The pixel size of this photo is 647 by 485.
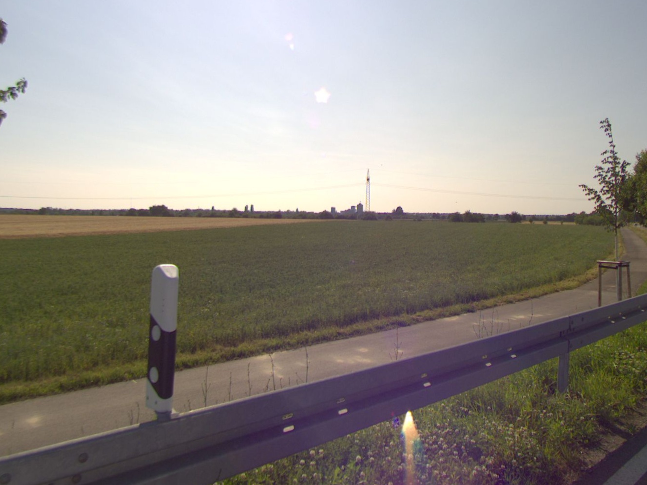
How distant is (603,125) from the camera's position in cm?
1227

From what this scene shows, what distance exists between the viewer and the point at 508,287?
76.7 ft

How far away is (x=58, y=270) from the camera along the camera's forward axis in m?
25.8

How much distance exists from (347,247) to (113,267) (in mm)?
25708

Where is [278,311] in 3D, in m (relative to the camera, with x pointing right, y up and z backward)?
(-1.45, -2.16, -15.91)

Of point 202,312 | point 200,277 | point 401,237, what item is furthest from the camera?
point 401,237

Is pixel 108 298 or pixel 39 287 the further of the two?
pixel 39 287

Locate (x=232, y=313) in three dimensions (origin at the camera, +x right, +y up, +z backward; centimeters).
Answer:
(-297, -224, -1618)

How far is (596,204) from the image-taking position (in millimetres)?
12421

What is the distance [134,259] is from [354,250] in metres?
19.1

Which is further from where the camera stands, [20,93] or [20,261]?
[20,261]

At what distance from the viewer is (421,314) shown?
17429 mm

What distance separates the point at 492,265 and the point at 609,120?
68.0 feet

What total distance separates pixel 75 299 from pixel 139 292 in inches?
88.6

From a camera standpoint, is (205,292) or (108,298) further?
(205,292)

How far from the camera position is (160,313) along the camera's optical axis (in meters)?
15.5

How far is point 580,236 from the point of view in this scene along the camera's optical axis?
70.3 metres

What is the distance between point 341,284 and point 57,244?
123 feet

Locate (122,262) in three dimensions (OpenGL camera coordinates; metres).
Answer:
(-12.97, -1.26, -31.86)

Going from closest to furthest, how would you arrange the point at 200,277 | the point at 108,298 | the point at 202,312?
the point at 202,312 < the point at 108,298 < the point at 200,277

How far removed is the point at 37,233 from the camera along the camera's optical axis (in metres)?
66.7

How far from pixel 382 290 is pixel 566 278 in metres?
13.8

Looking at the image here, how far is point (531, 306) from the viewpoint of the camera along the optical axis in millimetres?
19397
